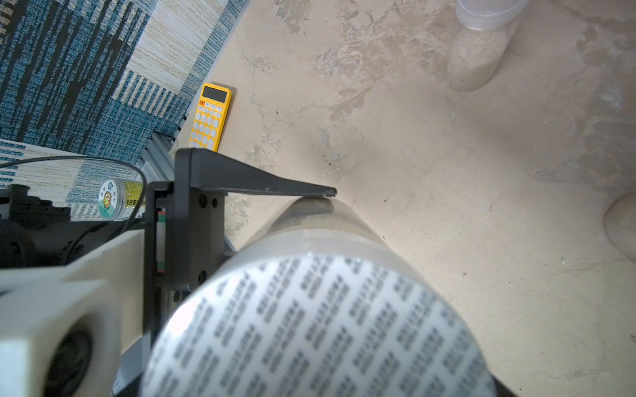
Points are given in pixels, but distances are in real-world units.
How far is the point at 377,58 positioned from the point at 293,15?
19.4cm

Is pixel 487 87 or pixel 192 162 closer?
pixel 192 162

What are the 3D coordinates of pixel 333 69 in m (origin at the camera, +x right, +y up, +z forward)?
(0.031, 0.195, 0.369)

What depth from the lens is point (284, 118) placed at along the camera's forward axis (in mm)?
403

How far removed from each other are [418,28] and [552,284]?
337 millimetres

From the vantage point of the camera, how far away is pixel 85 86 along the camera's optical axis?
437 mm

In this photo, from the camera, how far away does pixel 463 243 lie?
0.895ft

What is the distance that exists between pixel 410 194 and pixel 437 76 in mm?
152

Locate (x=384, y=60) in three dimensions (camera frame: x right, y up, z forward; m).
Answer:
(0.105, 0.189, 0.334)

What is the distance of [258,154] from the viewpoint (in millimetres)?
422

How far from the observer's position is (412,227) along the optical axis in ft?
0.978

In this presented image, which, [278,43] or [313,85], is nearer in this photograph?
[313,85]

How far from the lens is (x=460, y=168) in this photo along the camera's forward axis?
0.921 ft

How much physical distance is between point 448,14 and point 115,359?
1.426ft

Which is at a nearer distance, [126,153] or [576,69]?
[576,69]

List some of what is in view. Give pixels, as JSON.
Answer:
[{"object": "large jar", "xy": [362, 241]}]

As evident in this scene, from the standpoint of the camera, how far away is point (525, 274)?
0.807 ft

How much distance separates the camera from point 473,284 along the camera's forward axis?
0.870ft
